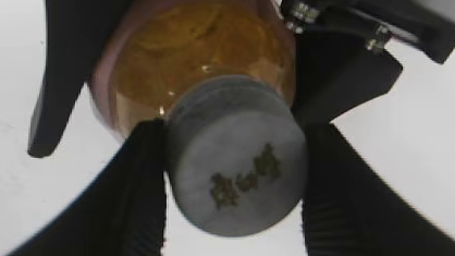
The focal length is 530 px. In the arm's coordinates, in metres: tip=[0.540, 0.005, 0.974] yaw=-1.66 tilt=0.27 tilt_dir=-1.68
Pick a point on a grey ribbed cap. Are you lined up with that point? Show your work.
Grey ribbed cap: pixel (235, 168)
Going straight down, the gripper lands at: (238, 166)
Gap right in the image ~ -0.005 m
Gap up in the image ~ 0.011 m
Image right, in the arm's axes = (cos(yaw), sin(yaw)) = (cos(-1.66), sin(-1.66)) = (-0.089, -0.996)
Image up, in the arm's axes = (-sin(yaw), cos(yaw)) = (0.996, -0.089)
Move = gap right * image right + gap up * image up = -0.005 * (-0.089, -0.996) + 0.011 * (0.996, -0.089) = (0.011, 0.004) m
New position = tip + move = (0.540, 0.005) + (0.011, 0.004) = (0.551, 0.009) m
Length of the move = sqrt(0.011**2 + 0.004**2) = 0.012 m
Lined up (within 0.02 m)? 0.012 < 0.02, so yes
